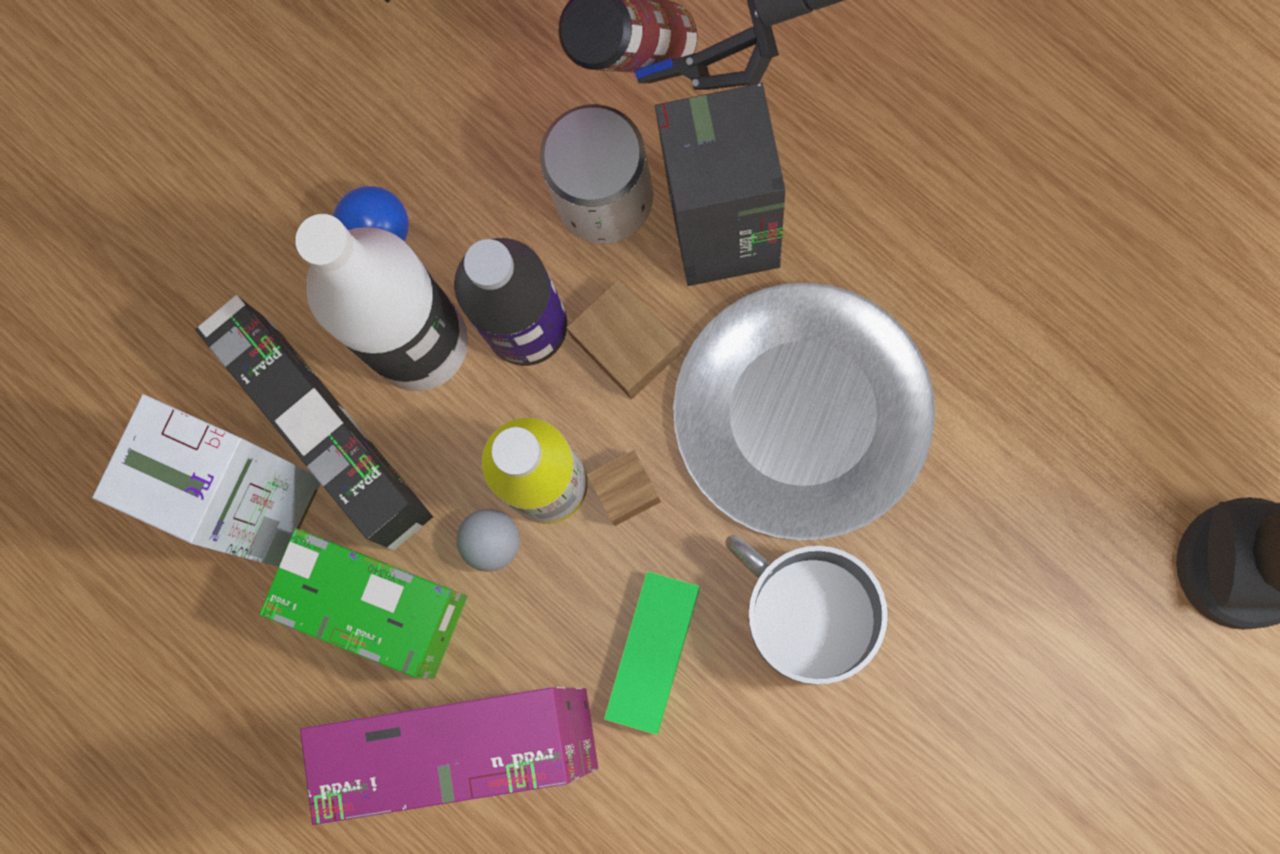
Prompt: Give an estimate of the distance between the spot at (1266, 665) and the bottle at (381, 303). I need it in cm. Number only.
Response: 67

Prompt: does the can at (597, 173) sit further than 52 cm away from the lens
(yes/no)
Response: Yes.

Prompt: I want to know how far the spot at (1085, 562) is from the camera. I need it in cm. Number only.
Response: 127

